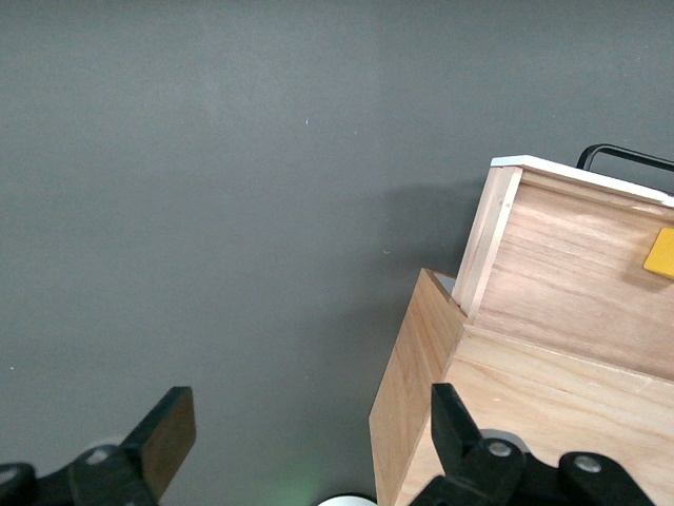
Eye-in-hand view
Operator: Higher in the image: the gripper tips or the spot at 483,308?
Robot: The spot at 483,308 is higher in the image.
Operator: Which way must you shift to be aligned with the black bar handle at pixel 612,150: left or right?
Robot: Going by the photo, right.
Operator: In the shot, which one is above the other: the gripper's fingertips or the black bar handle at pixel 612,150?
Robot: In the shot, the black bar handle at pixel 612,150 is above the gripper's fingertips.
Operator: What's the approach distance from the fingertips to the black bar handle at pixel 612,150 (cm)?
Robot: Roughly 24.2 cm ahead of the tips.
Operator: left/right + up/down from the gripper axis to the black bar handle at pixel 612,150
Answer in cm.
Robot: It's 27.4 cm right and 14.6 cm up in the gripper's frame.
